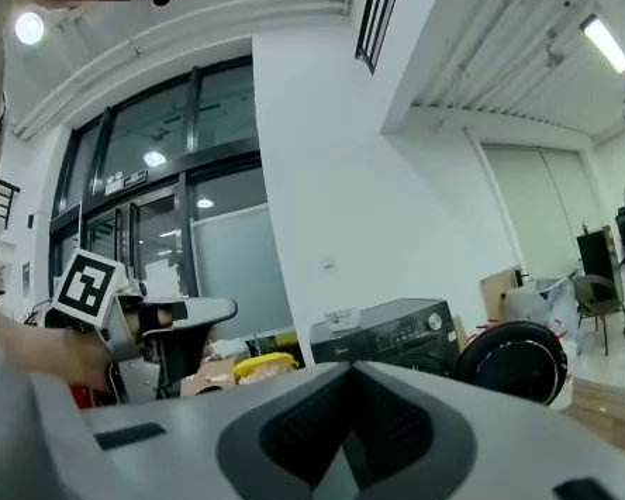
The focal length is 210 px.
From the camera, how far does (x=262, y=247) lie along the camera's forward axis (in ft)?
6.692

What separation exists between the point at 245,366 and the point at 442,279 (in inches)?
65.15

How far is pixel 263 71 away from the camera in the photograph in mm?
2076

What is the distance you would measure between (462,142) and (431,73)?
858 millimetres

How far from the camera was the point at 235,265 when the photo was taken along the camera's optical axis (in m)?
2.028

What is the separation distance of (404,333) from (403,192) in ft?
4.598

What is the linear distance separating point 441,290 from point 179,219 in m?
2.604

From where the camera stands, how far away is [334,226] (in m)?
1.699

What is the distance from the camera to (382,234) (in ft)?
5.471

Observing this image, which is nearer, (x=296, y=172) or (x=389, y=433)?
(x=389, y=433)

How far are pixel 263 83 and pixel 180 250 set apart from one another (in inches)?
77.05

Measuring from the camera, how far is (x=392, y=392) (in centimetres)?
7.0

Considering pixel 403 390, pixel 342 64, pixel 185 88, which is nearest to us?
pixel 403 390

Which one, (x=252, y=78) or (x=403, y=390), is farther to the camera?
(x=252, y=78)

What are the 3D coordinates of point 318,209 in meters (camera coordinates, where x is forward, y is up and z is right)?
(1.728, 0.335, 0.048)

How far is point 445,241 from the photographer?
5.366 ft

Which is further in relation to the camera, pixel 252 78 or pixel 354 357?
pixel 252 78

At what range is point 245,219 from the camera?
6.920ft

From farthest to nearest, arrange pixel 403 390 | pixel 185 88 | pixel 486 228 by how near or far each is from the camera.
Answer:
pixel 185 88 > pixel 486 228 > pixel 403 390

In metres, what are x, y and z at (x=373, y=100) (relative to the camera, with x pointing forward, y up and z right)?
(1.773, 1.470, 0.545)

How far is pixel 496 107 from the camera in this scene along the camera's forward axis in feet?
5.704

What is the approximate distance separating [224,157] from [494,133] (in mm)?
3252

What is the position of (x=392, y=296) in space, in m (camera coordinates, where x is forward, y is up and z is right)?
(1.579, -0.374, 0.628)
